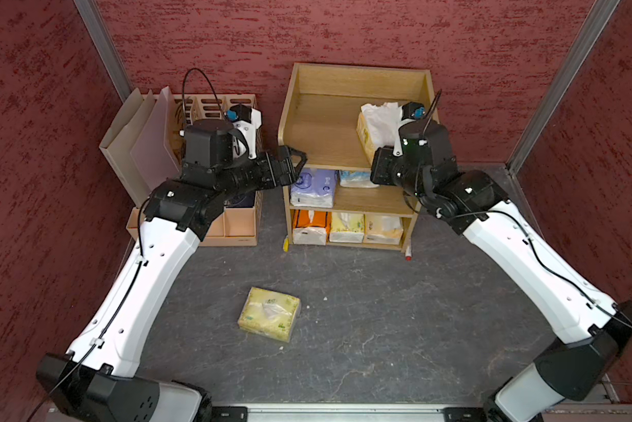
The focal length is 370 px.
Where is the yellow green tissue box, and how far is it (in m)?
(261, 309), 0.856 m
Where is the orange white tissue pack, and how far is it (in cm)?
(313, 227), 96.9 cm
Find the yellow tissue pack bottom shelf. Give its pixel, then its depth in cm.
(346, 227), 98.0 cm
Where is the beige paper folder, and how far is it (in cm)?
(132, 121), 89.3 cm
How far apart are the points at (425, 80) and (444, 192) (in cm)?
44.6
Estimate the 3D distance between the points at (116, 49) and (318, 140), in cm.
59.6
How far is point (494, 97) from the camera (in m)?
1.076
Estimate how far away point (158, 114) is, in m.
0.914
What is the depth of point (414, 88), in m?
0.903
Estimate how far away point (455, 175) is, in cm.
55.0
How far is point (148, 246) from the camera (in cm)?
45.5
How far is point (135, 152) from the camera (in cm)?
84.1
